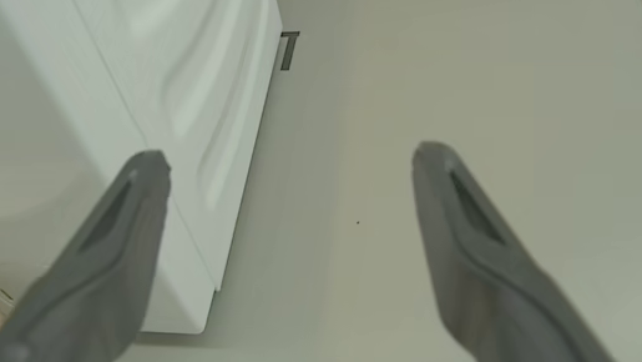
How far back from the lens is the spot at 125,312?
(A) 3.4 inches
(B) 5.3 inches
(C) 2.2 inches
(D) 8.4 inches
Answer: A
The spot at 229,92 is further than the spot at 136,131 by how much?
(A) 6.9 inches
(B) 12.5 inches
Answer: A
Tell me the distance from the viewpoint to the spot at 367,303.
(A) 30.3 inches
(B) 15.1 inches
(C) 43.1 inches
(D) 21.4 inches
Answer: D
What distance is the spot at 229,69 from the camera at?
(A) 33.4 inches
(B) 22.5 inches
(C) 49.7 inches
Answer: B
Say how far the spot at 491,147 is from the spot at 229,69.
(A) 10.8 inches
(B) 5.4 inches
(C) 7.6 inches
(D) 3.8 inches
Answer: A
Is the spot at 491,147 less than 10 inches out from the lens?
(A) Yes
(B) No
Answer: B
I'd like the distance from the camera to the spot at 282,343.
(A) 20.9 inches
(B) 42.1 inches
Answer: A
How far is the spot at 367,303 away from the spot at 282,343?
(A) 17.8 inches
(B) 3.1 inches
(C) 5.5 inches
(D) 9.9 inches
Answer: B
